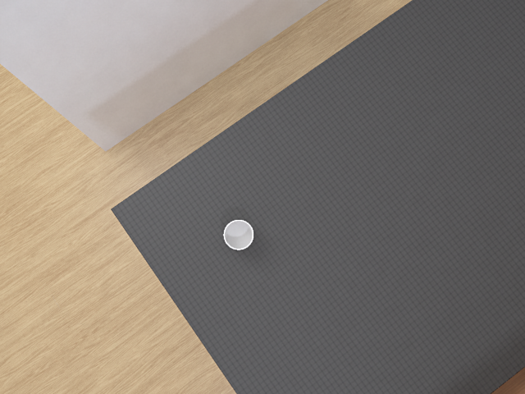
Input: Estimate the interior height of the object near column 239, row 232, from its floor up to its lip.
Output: 30 mm
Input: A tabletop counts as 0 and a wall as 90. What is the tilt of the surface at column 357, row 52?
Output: 0°
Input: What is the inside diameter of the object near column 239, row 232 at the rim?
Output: 49 mm
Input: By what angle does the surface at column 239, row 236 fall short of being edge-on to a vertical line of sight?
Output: 90°
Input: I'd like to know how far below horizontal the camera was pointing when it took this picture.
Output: 81°
